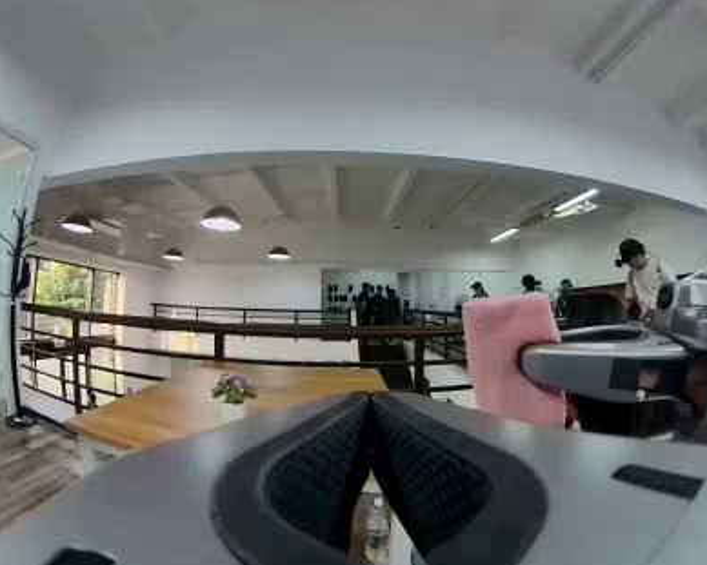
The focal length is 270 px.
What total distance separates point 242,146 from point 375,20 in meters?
1.50

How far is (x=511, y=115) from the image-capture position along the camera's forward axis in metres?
1.67

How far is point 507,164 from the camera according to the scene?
163.2cm

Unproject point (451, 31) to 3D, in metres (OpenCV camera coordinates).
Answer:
(0.800, -2.074, 1.670)

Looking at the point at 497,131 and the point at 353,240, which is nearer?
the point at 497,131

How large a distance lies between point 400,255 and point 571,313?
205.64 inches

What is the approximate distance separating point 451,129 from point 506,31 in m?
1.32

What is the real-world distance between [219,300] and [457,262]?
5.63m

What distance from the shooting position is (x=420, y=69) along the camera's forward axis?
1662 mm

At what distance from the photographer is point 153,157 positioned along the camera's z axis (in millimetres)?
1551

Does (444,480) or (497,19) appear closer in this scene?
(444,480)

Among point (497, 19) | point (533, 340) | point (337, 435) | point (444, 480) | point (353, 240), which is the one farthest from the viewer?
point (353, 240)

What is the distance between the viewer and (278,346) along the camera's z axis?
19.594ft

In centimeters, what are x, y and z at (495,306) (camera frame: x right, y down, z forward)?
(10.1, 1.8, 18.4)

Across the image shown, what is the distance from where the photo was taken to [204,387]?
99.5 centimetres

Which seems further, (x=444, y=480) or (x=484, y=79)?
(x=484, y=79)

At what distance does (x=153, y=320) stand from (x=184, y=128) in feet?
4.28

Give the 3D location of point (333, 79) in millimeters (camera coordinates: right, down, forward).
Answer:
(-154, -1419, 1628)

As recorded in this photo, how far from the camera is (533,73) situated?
1.71 m

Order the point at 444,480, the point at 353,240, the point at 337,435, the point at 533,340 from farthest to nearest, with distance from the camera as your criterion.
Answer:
the point at 353,240 → the point at 533,340 → the point at 337,435 → the point at 444,480

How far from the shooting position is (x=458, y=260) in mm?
6072

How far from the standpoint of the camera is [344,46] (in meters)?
1.64

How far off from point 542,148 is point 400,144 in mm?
1123
